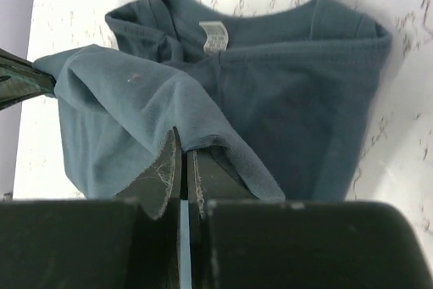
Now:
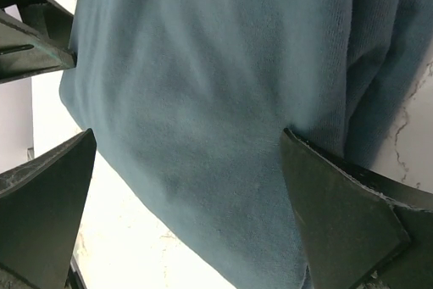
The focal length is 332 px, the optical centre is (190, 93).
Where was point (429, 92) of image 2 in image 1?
[373, 156]
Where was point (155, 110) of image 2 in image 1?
hidden
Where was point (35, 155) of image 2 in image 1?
[11, 199]
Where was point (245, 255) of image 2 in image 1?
hidden
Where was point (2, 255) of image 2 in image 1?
on the gripper
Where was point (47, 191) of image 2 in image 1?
on the gripper
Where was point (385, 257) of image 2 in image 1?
on the gripper
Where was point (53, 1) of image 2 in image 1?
hidden
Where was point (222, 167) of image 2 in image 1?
hidden
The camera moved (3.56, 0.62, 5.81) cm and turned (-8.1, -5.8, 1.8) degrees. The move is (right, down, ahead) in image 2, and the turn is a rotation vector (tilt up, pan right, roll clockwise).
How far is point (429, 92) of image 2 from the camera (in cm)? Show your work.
Match in image 1: (373, 156)
Lens distortion: small
Corrected for the turn = (373, 156) rotated by (8.1, 5.8, -1.8) degrees = (417, 104)
Shift in x = 417 - 429 = -12 px
Pixels from centre = 417 - 190 = 227 px
Depth = (focal length · move right - pixels from centre · move ahead) / shift = (332 · 3.56 - 227 · 5.81) / (-12) = (1181.92 - 1318.87) / (-12) = -136.95 / (-12) = 11.4 cm
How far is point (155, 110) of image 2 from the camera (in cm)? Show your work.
Match in image 1: hidden, so can't triangulate
Depth ≈ 19.4 cm
